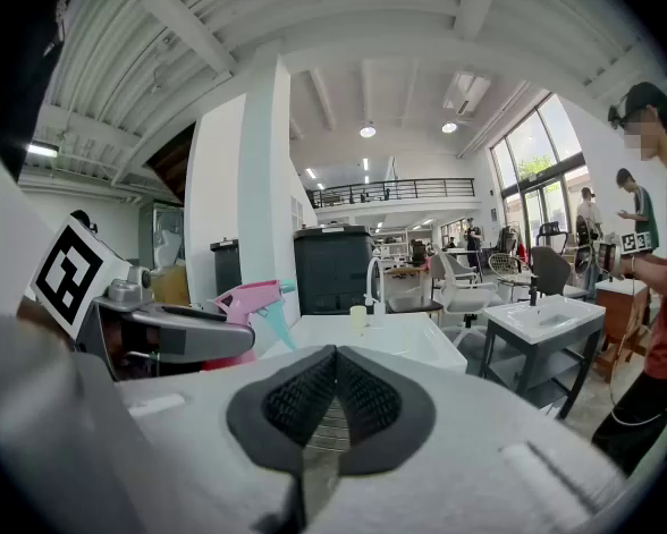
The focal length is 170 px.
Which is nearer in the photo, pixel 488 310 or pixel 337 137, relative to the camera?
pixel 488 310

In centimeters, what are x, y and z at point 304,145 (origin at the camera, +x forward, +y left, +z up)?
(555.4, 108.5, 454.7)

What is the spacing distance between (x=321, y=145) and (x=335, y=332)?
264.44 inches

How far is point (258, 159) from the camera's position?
0.755 metres

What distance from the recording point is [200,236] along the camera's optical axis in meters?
1.273

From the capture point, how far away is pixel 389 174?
593.9cm

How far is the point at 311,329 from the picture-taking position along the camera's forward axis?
34.42 inches

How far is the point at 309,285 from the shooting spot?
3.517ft

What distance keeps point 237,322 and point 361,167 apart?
7072 millimetres

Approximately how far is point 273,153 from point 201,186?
1015mm

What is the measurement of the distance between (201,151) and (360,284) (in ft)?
6.055

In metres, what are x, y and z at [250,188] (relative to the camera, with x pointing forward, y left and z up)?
(0.775, 0.425, 0.398)

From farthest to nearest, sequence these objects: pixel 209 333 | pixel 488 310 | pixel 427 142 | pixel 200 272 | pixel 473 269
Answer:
pixel 427 142 > pixel 473 269 > pixel 200 272 > pixel 488 310 > pixel 209 333

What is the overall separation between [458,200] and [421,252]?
8.232 feet

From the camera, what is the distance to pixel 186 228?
1.184 meters

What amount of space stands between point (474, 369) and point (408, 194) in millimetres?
5994

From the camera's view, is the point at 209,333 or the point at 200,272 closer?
the point at 209,333

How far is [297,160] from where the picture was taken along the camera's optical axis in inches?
229.61

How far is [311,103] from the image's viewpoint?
4115 millimetres

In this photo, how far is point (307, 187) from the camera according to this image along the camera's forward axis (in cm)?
658.3

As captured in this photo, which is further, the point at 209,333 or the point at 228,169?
the point at 228,169

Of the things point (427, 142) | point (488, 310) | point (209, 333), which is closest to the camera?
point (209, 333)

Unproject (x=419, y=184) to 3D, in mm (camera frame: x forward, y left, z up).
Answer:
(5402, -3075, 2957)
